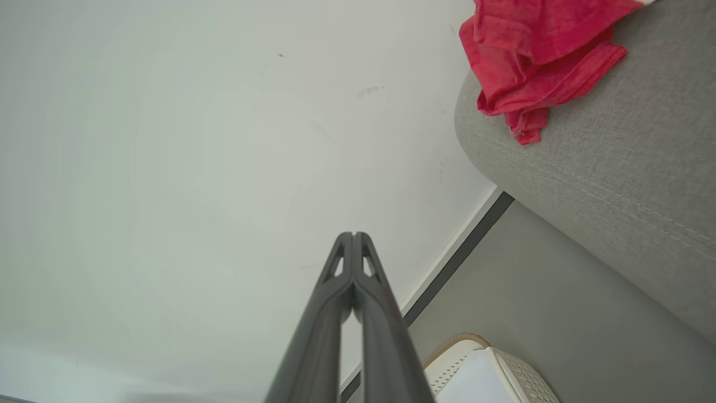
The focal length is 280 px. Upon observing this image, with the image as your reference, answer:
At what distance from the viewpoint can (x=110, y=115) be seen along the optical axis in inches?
18.98

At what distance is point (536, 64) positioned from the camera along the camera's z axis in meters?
0.204

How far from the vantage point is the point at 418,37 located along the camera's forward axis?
0.472m

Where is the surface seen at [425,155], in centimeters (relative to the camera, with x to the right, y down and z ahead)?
(15.1, -14.7, 57.9)

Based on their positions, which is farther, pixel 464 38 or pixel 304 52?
pixel 304 52

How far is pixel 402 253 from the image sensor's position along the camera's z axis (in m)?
0.698

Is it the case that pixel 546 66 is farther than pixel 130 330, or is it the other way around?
pixel 130 330

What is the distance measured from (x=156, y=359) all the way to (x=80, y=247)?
40.6 centimetres

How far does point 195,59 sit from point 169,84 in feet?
0.217

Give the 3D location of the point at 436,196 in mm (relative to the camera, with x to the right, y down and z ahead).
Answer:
(190, -64, 630)

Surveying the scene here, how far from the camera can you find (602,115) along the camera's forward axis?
0.182 metres

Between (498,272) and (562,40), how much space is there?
537 mm

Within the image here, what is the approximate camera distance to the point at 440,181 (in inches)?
24.12

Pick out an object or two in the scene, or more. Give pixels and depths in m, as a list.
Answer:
- seat (604, 167): 0.181 m
- clothing (531, 51): 0.184 m

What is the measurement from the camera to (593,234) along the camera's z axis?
213 mm

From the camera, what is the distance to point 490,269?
2.130ft

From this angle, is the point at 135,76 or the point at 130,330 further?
the point at 130,330

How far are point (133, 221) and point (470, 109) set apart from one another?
2.270ft
